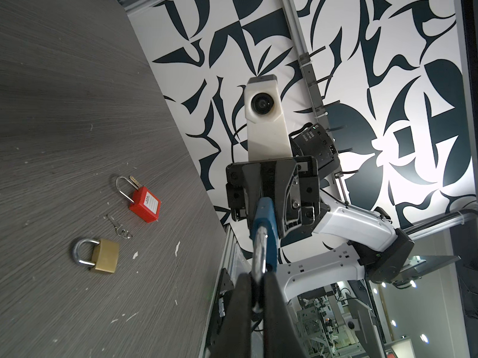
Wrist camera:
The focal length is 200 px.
What's the approach-axis offset to the red padlock @ (145, 206) from the fingertips?
(A) 20.7 centimeters
(B) 38.5 centimeters
(A) 20.7 centimeters
Left or right: where is the red padlock @ (145, 206) relative to the jaws?
(A) right
(B) left
(B) left
The distance from the gripper fingertips to the small key @ (123, 233) is what?
(A) 13.0 centimeters
(B) 6.2 centimeters
(C) 58.4 centimeters
(D) 27.6 centimeters
(D) 27.6 centimeters
